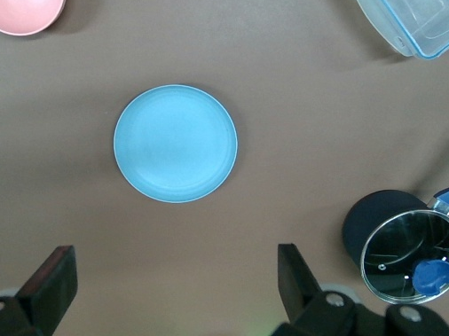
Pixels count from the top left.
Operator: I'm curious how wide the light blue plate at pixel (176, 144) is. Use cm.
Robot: approx. 20.2 cm
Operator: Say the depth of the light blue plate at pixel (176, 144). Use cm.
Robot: approx. 57.9 cm
